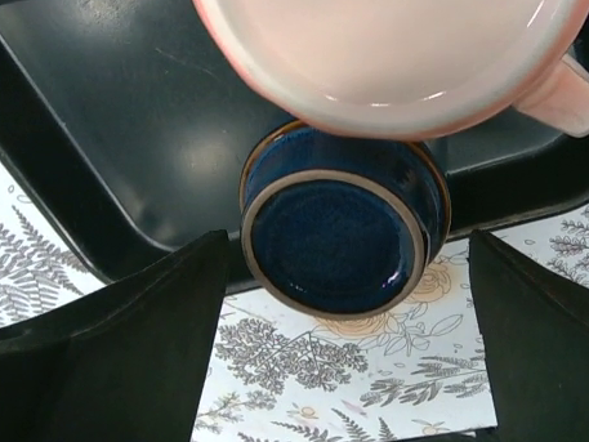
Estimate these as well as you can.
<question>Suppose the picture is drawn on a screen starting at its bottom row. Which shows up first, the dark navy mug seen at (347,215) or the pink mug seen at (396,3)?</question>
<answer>the dark navy mug</answer>
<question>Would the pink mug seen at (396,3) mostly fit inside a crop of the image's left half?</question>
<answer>no</answer>
